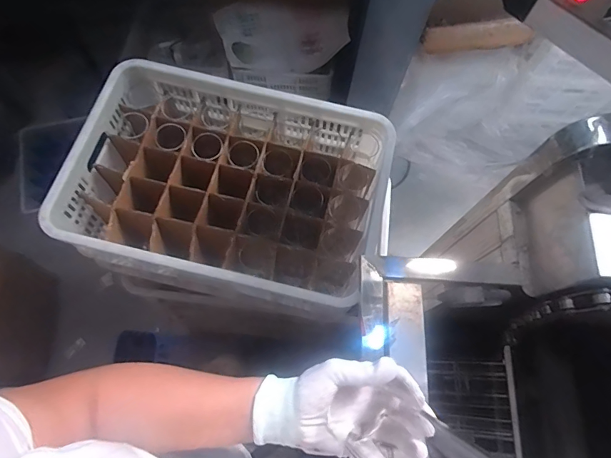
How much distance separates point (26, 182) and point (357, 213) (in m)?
1.566

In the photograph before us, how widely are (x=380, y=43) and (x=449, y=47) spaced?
1.368 ft

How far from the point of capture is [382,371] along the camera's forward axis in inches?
14.52

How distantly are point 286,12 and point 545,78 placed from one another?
3.479 feet

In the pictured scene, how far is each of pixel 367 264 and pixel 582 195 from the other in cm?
34.6

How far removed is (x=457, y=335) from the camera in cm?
114.6

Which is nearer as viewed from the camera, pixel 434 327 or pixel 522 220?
pixel 522 220

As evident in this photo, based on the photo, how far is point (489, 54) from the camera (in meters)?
1.535

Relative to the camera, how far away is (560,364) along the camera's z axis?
1037mm

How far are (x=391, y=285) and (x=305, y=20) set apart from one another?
137.4 centimetres

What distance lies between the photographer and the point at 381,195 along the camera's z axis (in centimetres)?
83.5

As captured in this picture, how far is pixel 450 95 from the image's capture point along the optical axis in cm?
147.8

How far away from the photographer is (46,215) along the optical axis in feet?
2.531

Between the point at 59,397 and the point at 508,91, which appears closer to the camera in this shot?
the point at 59,397

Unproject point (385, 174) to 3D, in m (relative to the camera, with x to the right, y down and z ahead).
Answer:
(0.164, -0.112, 0.846)

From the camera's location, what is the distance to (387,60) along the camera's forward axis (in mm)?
1323

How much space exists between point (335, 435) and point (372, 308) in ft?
1.105

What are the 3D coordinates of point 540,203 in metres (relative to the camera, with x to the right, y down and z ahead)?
(0.415, -0.045, 0.729)

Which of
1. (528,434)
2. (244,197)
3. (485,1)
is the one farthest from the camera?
(485,1)

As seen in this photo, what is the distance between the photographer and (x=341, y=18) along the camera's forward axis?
65.59 inches

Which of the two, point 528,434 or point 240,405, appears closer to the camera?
point 240,405

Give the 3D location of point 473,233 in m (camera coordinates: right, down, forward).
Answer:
(0.384, 0.011, 0.945)

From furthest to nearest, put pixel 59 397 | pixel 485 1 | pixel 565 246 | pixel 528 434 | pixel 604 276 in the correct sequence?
1. pixel 485 1
2. pixel 528 434
3. pixel 565 246
4. pixel 604 276
5. pixel 59 397
